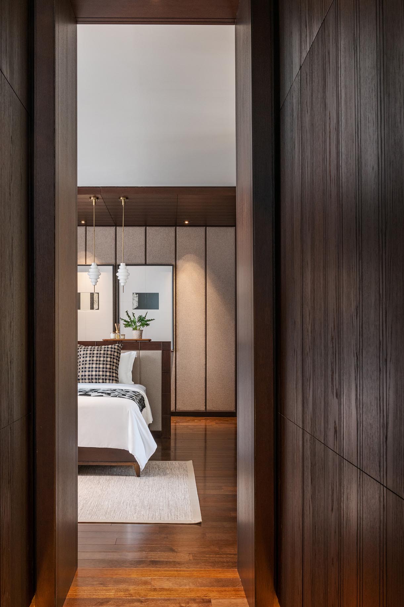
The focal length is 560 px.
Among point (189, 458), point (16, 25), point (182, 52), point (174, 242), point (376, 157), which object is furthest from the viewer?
point (174, 242)

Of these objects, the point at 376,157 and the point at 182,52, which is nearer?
the point at 376,157

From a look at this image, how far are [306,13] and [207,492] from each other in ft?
10.3

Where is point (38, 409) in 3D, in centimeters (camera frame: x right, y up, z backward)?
(-66, -43, -225)

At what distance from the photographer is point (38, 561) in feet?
7.22

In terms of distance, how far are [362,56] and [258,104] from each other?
1100mm

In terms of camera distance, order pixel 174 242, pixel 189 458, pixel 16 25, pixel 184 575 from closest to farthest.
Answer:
pixel 16 25 → pixel 184 575 → pixel 189 458 → pixel 174 242

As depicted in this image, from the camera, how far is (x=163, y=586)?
2.48 m

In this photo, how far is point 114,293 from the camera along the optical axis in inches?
311

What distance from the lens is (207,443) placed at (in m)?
5.89

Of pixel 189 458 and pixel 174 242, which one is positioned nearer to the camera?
pixel 189 458

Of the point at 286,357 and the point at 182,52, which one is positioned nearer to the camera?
the point at 286,357

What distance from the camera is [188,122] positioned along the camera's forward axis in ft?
15.6

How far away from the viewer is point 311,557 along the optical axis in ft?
5.71

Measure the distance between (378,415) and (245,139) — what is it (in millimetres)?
1713

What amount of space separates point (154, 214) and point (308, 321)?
18.6ft

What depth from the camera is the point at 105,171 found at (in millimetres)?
6026

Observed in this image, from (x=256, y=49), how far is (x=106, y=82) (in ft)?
6.40

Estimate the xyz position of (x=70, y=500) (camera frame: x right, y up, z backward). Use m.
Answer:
(-0.60, -0.91, -2.53)

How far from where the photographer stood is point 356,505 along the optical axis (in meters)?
1.31

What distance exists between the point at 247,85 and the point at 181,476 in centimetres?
310

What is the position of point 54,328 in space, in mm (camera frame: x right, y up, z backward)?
(-604, -104, -2285)

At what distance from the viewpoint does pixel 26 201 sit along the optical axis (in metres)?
2.29
